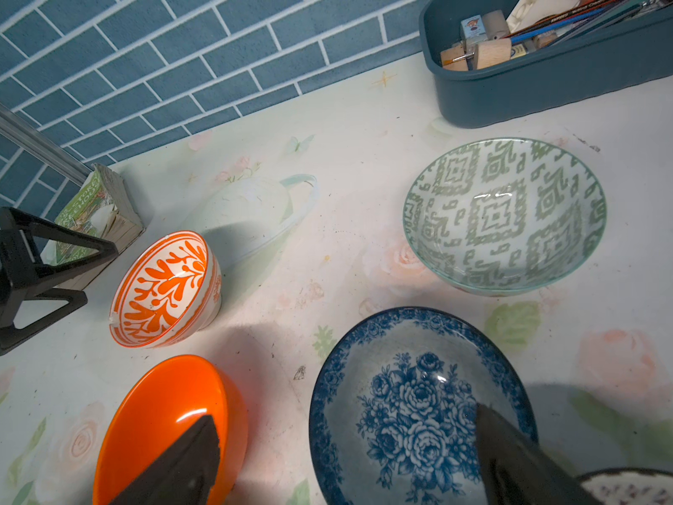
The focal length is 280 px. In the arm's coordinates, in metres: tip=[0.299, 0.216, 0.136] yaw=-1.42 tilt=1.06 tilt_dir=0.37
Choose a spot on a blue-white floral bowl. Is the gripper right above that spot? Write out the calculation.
Blue-white floral bowl: at (409, 394)
Going straight down, the gripper lands at: (405, 437)
Error right in the picture ≈ 0.005 m
Error up in the picture ≈ 0.024 m
Picture right, in the arm's axes = (cos(yaw), sin(yaw)) = (cos(-1.42), sin(-1.42)) = (0.150, -0.989)
Picture up, in the arm's axes = (-sin(yaw), cos(yaw)) = (0.989, 0.150)
Move = error right × picture right + error up × picture up = 0.005 × (0.150, -0.989) + 0.024 × (0.989, 0.150) = (0.024, -0.001) m
New position = tip + move = (0.299, 0.216) + (0.024, -0.001) = (0.323, 0.215) m
Distance to move = √(0.024² + (-0.001)²) = 0.024 m
Lined up (within 0.02 m)? 0.024 ≥ 0.02, so no
